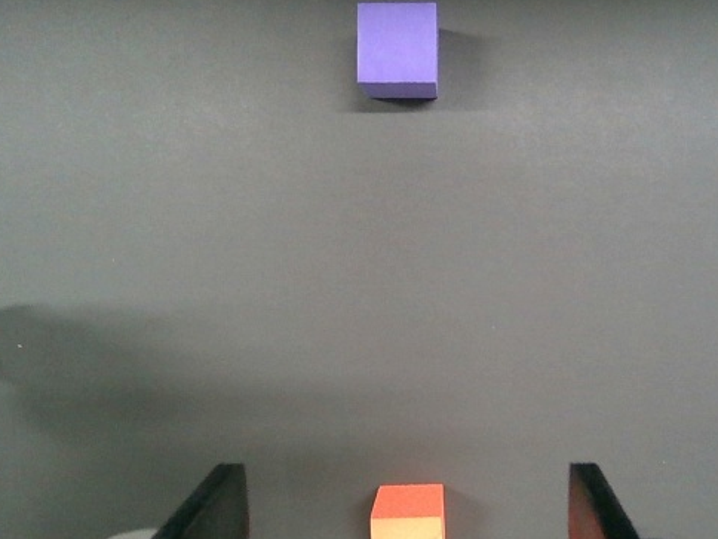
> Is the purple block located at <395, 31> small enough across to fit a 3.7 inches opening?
Yes.
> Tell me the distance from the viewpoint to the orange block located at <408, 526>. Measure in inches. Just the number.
19.1
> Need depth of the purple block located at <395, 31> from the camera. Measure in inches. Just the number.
17.5
